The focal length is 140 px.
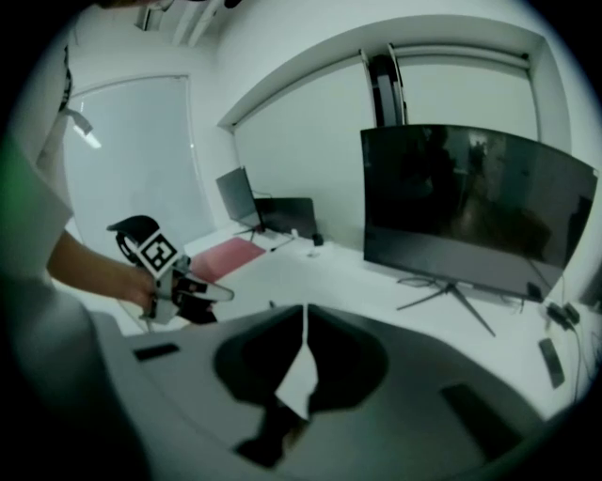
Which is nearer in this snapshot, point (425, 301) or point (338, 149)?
point (425, 301)

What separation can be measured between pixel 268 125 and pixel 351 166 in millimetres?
714

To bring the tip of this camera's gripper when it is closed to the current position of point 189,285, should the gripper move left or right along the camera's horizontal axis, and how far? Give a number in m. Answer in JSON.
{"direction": "left", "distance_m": 0.197}

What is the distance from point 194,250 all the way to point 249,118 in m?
1.176

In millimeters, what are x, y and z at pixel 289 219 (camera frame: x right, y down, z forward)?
(-93, -106, 847)

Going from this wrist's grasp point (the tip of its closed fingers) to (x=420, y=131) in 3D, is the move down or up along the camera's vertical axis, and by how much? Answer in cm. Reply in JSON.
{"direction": "up", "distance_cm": 25.8}

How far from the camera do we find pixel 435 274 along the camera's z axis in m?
0.292

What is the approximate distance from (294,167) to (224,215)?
0.904 metres

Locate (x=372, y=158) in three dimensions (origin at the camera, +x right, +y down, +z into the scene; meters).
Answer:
(0.155, -0.179, 0.281)

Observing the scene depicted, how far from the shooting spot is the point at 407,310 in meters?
0.333

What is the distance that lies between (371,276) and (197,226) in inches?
57.46

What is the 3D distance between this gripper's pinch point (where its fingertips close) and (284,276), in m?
0.477

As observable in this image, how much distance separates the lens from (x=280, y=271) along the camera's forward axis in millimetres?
598

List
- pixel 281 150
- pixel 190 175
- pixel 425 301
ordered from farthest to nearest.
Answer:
pixel 190 175 → pixel 281 150 → pixel 425 301

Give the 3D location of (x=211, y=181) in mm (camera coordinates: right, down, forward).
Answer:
(-896, -529, 1171)

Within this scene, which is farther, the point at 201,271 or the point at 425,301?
the point at 201,271

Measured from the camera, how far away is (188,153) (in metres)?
0.968

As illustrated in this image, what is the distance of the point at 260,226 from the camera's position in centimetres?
77.3

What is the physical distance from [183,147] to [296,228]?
1.289 metres

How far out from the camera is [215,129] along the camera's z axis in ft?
3.467

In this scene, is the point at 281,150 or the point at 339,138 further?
the point at 281,150

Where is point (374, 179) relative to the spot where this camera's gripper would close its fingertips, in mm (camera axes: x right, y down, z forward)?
(172, -188, 196)

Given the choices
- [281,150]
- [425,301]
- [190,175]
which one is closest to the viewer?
[425,301]

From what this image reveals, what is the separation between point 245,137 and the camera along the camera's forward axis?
1085 millimetres

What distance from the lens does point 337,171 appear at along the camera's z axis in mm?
731

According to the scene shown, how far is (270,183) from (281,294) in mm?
929

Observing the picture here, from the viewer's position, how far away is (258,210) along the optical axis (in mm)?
719
